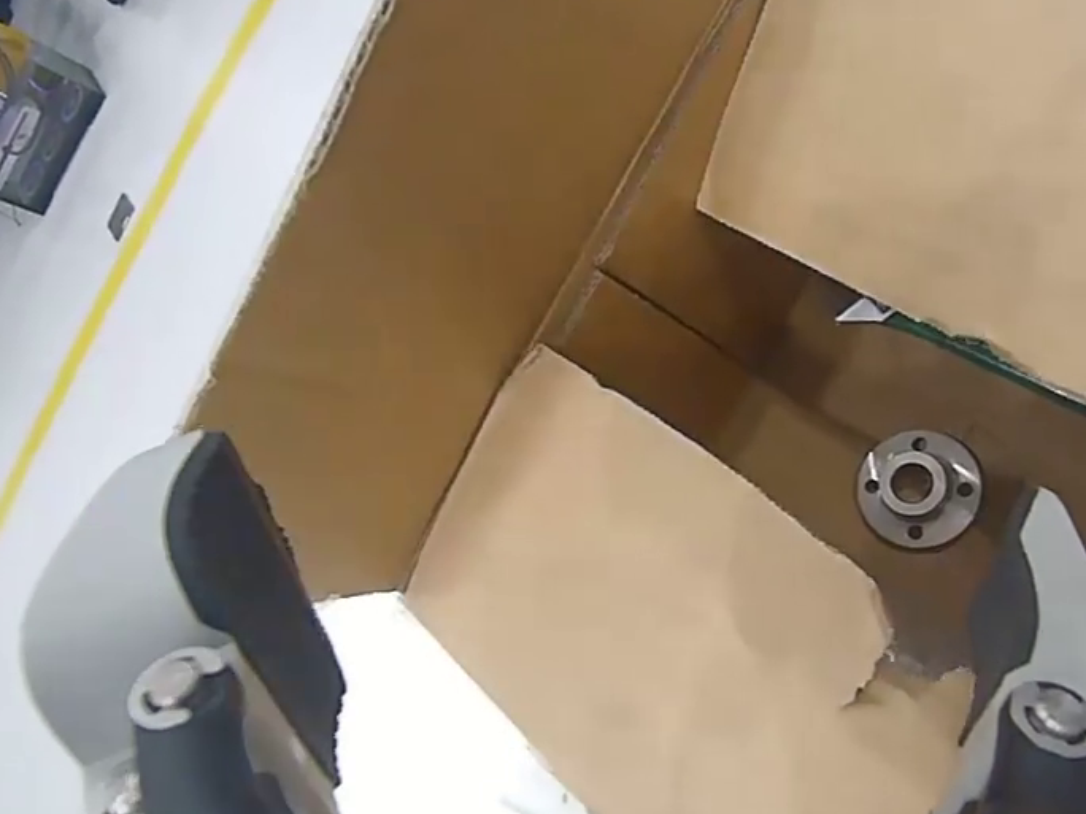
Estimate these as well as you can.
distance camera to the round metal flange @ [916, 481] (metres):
0.362
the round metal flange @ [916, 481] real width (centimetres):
5.7
